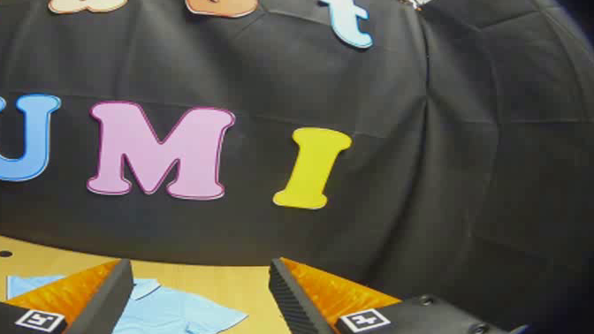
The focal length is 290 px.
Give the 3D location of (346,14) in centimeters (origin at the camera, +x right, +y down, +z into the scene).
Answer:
(19.1, -51.2, 75.0)

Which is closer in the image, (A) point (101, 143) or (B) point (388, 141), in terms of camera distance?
(A) point (101, 143)

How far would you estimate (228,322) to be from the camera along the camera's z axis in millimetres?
581

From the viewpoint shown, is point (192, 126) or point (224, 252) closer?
point (192, 126)

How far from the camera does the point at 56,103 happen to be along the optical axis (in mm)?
480

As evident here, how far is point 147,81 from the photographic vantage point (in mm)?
564

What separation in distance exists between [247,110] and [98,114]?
0.374 metres

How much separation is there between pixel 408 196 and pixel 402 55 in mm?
523

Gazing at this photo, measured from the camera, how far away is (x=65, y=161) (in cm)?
53.0

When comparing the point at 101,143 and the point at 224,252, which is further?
the point at 224,252

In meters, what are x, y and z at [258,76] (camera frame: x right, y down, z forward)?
(-0.086, -0.254, 0.663)

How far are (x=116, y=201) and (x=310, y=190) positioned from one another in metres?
0.538

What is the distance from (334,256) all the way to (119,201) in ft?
2.308

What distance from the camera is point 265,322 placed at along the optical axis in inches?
24.47

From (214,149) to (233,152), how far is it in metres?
0.050

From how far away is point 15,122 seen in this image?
1.447 ft

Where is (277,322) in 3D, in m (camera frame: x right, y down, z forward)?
(-0.015, 0.452, 0.630)

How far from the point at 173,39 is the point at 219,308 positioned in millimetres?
789

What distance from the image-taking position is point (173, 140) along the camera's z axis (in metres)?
0.627

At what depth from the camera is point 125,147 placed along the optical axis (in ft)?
1.915

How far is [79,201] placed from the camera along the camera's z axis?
57.8cm
